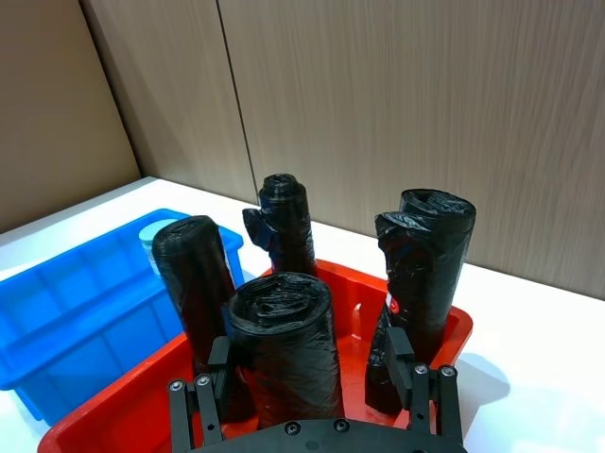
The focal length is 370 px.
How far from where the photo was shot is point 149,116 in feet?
2.513

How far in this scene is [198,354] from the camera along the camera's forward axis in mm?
257

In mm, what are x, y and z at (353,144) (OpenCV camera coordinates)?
(66, -104, 472)

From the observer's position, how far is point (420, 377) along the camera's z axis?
0.445 ft

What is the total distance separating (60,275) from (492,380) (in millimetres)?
460

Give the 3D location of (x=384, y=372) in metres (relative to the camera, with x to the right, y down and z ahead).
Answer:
(0.059, 0.104, 0.266)

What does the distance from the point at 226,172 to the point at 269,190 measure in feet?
1.345

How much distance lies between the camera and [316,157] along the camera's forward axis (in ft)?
1.715

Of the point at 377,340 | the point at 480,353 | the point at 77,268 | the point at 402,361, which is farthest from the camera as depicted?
the point at 77,268

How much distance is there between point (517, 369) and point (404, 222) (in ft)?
0.613

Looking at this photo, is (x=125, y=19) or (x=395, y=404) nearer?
(x=395, y=404)

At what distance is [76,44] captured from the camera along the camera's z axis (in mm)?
734

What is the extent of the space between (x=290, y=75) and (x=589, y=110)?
0.328 metres

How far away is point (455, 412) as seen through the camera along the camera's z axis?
0.122 metres

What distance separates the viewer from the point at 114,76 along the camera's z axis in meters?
0.782

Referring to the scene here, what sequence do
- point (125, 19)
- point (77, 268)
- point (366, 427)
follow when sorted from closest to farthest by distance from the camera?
point (366, 427)
point (77, 268)
point (125, 19)

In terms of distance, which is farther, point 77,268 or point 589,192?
point 77,268

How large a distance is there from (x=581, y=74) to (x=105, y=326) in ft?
1.454

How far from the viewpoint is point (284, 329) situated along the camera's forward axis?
147mm

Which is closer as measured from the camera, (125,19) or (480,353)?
(480,353)

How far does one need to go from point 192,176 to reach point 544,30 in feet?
2.076

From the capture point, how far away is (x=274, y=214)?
0.288 meters

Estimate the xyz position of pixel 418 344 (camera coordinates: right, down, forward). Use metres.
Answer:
(0.079, 0.080, 0.251)
